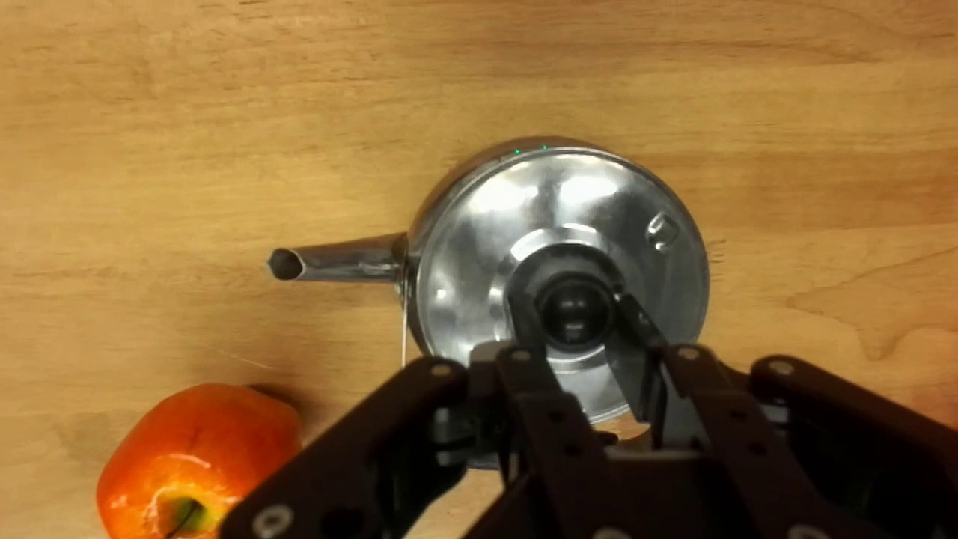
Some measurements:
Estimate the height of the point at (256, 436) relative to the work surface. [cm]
The point at (256, 436) is 6.1 centimeters above the work surface.
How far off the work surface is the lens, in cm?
The camera is 26.3 centimeters above the work surface.
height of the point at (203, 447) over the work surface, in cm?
Relative to the work surface, the height of the point at (203, 447) is 7.5 centimeters.
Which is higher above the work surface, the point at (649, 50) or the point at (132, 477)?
The one that's higher is the point at (132, 477).
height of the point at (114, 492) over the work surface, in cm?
Relative to the work surface, the height of the point at (114, 492) is 8.0 centimeters.
